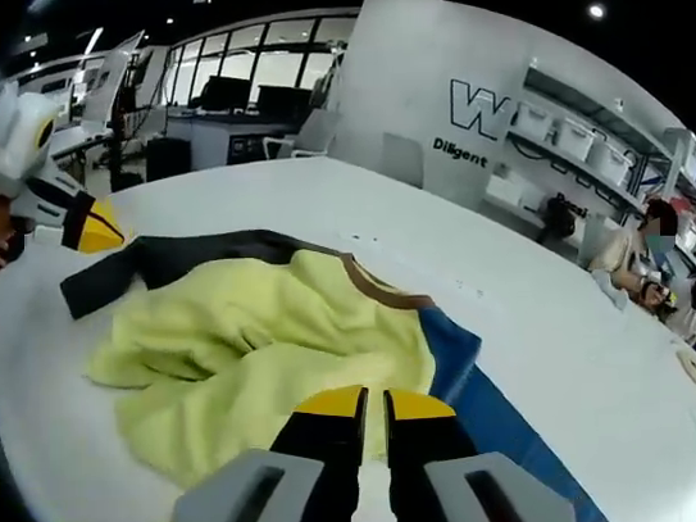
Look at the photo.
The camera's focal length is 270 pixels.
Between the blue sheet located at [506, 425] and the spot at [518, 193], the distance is 1938 millimeters.
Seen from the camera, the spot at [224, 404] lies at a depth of 134 millimeters.
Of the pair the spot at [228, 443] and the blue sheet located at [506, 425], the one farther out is the blue sheet located at [506, 425].
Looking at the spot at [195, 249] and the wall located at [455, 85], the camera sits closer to the spot at [195, 249].
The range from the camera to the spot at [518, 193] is 1652 millimeters.
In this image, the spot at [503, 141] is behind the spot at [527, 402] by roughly 1305 millimeters.
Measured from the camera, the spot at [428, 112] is 2211 millimeters away.
